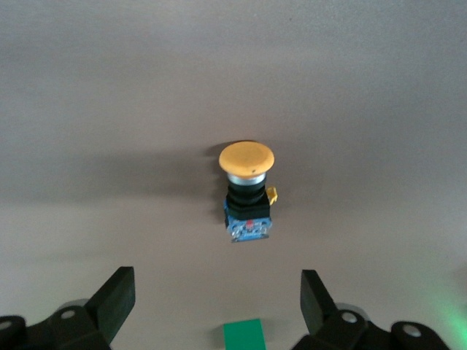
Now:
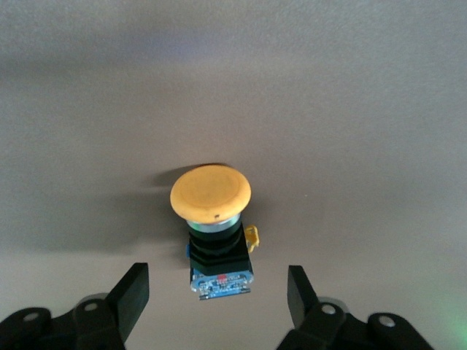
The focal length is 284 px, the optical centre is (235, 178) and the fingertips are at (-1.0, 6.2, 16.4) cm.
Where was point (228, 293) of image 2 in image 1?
[253, 237]
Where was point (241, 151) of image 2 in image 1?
[266, 132]
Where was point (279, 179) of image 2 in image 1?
[291, 153]
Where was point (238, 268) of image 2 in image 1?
[262, 215]
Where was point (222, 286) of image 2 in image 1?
[249, 231]
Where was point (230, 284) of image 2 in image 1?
[254, 229]
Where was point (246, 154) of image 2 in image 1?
[270, 134]
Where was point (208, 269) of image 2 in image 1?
[241, 215]
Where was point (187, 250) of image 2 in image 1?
[225, 202]
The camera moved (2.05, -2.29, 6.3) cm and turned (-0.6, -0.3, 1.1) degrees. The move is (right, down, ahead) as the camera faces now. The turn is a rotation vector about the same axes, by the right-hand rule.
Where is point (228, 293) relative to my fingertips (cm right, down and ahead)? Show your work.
Match in image 1: (253, 237)
Lens distortion: small
Corrected for the turn = (253, 237) rotated by (0.6, 0.3, -1.1) degrees = (256, 234)
Parallax in y = 234 − 293 = -59 px
Pixels from centre = 234 − 178 = 56 px
Depth = (focal length × move down − pixels from centre × move ahead) ÷ parallax = (284 × (-2.29) − 56 × 6.3) ÷ (-59) = (-650.36 − 352.8) ÷ (-59) = -1003.16 ÷ (-59) = 17.0 cm
Right of the camera = (x − centre x) × depth ÷ focal length = (228 − 235) × 17.0 ÷ 284 = -0.4 cm
Down from the camera = (y − centre y) × depth ÷ focal length = (293 − 178) × 17.0 ÷ 284 = 6.9 cm
Offset = (right, down, depth) − fingertips = (-0.4, 6.9, 17.0) − (-1.0, 6.2, 16.4) = (0.6, 0.7, 0.6) cm
Between the fingers? yes
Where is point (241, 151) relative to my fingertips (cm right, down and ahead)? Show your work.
Match in image 1: (266, 132)
Lens distortion: small
Corrected for the turn = (266, 132) rotated by (0.6, 0.3, -1.1) degrees = (267, 128)
Parallax in x = 267 − 241 = 26 px
Pixels from centre = 267 − 235 = 32 px
Depth = (focal length × move right − pixels from centre × move ahead) ÷ parallax = (284 × 2.05 − 32 × 6.3) ÷ 26 = (582.2 − 201.6) ÷ 26 = 380.6 ÷ 26 = 14.6 cm
Right of the camera = (x − centre x) × depth ÷ focal length = (241 − 235) × 14.6 ÷ 284 = 0.3 cm
Down from the camera = (y − centre y) × depth ÷ focal length = (151 − 178) × 14.6 ÷ 284 = -1.4 cm
Offset = (right, down, depth) − fingertips = (0.3, -1.4, 14.6) − (-1.0, 6.2, 16.4) = (1.3, -7.6, -1.8) cm
Between the fingers? no
